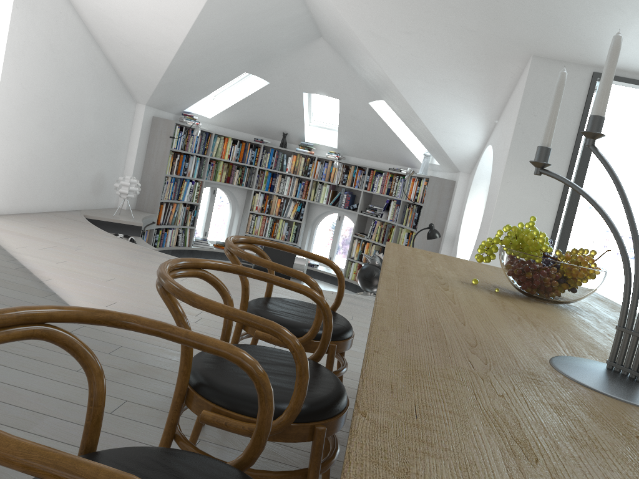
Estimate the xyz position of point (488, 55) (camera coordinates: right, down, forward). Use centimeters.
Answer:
(150, -149, 490)

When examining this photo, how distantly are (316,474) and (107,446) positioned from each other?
89 centimetres

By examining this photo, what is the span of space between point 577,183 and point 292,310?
3.50m

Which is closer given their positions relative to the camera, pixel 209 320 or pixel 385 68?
pixel 209 320

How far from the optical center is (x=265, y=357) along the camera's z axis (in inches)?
65.7

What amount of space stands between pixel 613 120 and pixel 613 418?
20991 mm

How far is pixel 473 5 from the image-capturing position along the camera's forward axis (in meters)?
4.41

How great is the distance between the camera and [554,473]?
1.99 ft

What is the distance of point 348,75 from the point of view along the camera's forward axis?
779 cm

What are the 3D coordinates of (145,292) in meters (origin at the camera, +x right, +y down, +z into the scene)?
(-1.21, 0.49, 3.85)

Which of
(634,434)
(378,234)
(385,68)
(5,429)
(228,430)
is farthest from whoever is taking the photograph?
(378,234)

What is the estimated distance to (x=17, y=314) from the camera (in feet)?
3.08

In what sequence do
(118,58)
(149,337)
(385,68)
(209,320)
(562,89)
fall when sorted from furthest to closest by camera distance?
(118,58)
(385,68)
(209,320)
(149,337)
(562,89)

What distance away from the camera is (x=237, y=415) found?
1347 millimetres

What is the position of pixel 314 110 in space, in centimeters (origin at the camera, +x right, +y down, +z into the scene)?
(-22, -456, 2248)

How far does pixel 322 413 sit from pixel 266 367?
0.80 ft

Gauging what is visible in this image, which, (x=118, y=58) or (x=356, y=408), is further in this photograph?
(x=118, y=58)

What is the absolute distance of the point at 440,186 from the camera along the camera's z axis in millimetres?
7385

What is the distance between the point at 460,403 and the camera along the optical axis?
2.49 ft

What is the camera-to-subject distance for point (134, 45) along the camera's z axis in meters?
6.24

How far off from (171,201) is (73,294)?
4.89 m

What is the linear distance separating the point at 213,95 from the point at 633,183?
15787 millimetres

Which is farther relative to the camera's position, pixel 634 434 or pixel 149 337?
pixel 149 337
